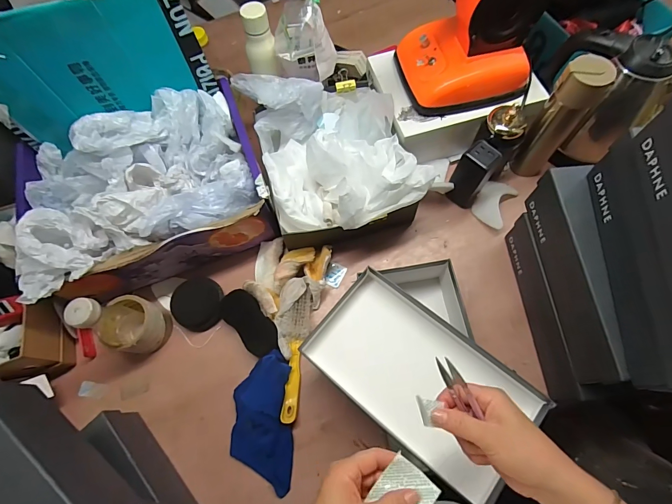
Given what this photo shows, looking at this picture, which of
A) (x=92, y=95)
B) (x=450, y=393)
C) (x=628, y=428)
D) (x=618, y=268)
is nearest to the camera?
(x=450, y=393)

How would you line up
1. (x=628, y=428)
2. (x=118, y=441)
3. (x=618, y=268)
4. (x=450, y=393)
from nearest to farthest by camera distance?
(x=450, y=393), (x=618, y=268), (x=118, y=441), (x=628, y=428)

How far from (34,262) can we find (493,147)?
0.760m

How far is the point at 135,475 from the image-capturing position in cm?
47.8

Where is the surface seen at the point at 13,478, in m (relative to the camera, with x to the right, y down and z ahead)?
(-0.292, 0.205, 0.320)

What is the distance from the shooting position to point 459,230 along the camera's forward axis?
27.33 inches

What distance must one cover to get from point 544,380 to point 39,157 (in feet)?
3.192

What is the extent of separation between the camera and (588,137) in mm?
694

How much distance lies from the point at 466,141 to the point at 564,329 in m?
0.397

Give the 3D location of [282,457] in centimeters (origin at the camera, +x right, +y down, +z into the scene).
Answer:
(-8.5, 32.2, 55.4)

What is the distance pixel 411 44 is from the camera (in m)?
0.672

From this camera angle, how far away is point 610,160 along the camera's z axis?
45.6cm

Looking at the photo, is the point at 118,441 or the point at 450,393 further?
the point at 118,441

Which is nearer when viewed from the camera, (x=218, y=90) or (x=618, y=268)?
(x=618, y=268)

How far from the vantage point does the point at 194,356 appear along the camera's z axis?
0.619m

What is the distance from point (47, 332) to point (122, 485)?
353 millimetres

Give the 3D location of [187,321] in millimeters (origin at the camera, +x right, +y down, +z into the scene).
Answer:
(-271, 127, 643)

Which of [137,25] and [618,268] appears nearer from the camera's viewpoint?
[618,268]

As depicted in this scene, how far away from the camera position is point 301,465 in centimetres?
55.9

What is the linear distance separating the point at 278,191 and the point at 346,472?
44.0 cm

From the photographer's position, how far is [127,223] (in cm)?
55.3

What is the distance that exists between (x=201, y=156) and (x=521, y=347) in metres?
0.646

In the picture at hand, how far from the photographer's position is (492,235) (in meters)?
0.678
